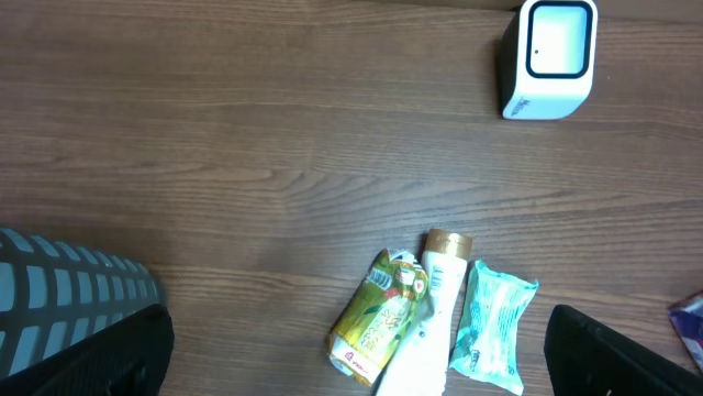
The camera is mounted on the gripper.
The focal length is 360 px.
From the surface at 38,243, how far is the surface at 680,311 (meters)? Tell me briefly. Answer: The straight-line distance between the surface at 38,243 and the surface at 680,311 is 0.631 meters.
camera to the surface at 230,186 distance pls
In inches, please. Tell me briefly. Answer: In camera coordinates, the surface at 230,186 has a depth of 17.1 inches.
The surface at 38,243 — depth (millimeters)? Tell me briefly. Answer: Along the camera's viewing axis, the surface at 38,243 is 254 millimeters out.
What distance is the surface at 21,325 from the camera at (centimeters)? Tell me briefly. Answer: From where the picture was taken, the surface at 21,325 is about 20.8 centimeters away.
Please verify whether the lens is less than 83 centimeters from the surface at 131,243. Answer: Yes.
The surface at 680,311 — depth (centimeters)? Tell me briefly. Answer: Seen from the camera, the surface at 680,311 lies at a depth of 40.8 centimeters.
